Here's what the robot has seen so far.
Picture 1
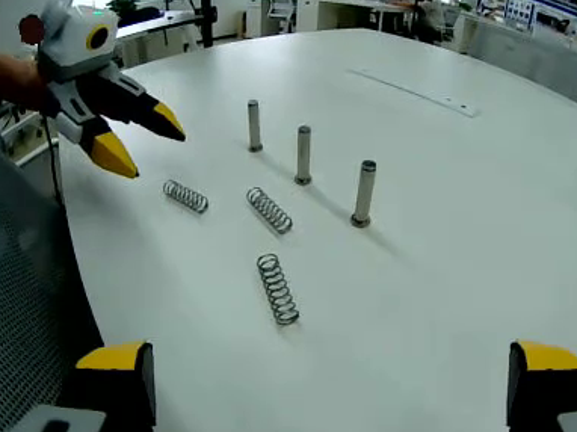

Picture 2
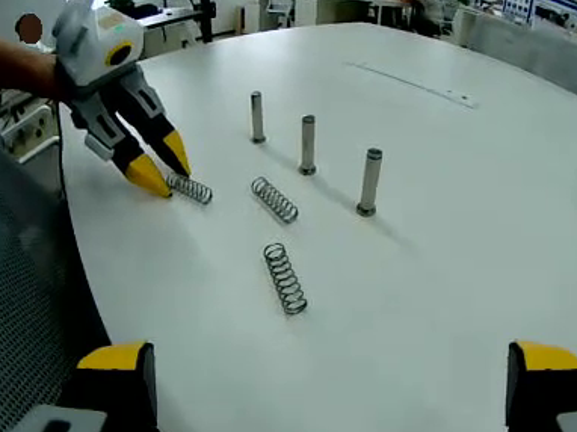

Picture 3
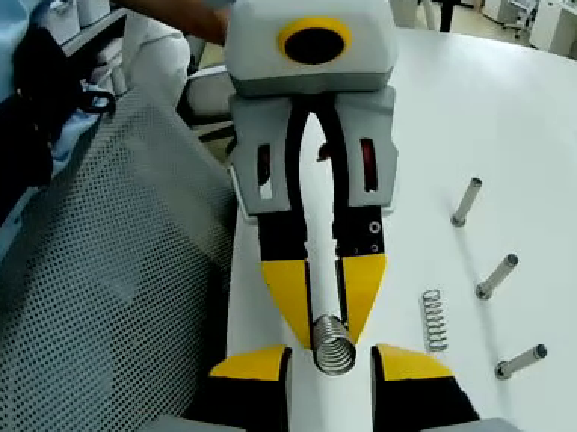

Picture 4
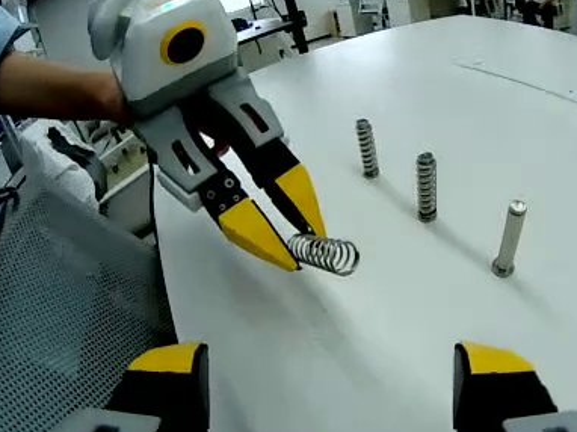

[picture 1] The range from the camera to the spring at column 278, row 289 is twenty-one centimetres.
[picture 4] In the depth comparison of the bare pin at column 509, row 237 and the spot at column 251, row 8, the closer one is the bare pin at column 509, row 237.
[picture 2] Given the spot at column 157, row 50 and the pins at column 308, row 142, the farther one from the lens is the spot at column 157, row 50.
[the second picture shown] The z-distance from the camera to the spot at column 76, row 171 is thirty-three centimetres.
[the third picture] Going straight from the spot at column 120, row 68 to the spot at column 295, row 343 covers two hundred one centimetres.
